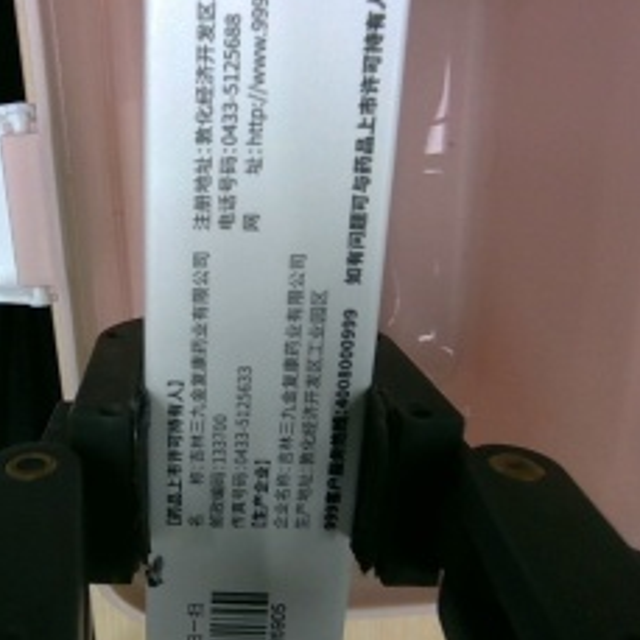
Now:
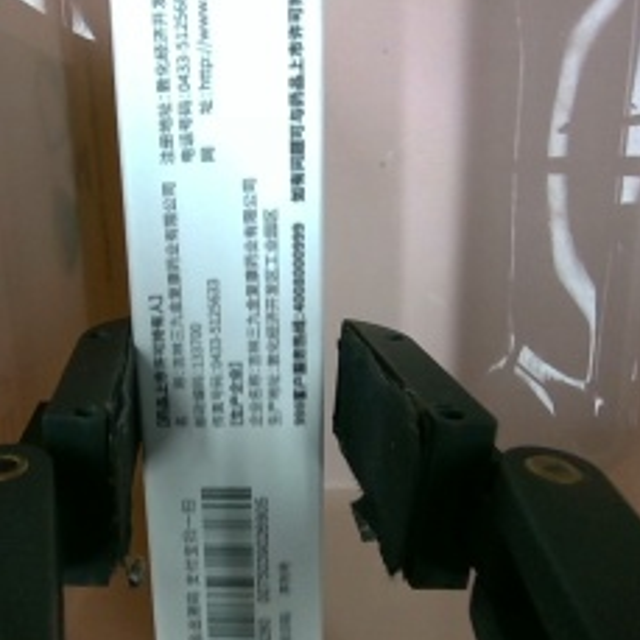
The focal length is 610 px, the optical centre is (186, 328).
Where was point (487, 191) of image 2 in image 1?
hidden
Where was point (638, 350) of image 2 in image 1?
[462, 309]
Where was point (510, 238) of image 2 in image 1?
hidden
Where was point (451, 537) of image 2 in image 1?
on the gripper
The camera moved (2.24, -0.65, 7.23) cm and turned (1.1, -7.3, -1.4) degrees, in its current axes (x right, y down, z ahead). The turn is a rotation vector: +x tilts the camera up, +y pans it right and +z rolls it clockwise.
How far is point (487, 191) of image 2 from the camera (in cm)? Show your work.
Match in image 1: hidden, so can't triangulate
Estimated depth ~ 16.8 cm
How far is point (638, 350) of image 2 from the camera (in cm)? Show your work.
Match in image 1: (462, 309)
Lens distortion: small
With the camera's turn undone = (462, 309) rotated by (-1.1, 7.3, 1.4) degrees = (562, 328)
Shift in x = 562 - 638 = -76 px
Pixels from centre = 562 - 186 = 376 px
Depth = (focal length * move right - pixels from centre * move ahead) / shift = (610 * 2.24 - 376 * 7.23) / (-76) = (1366.4 - 2718.48) / (-76) = -1352.08 / (-76) = 17.8 cm
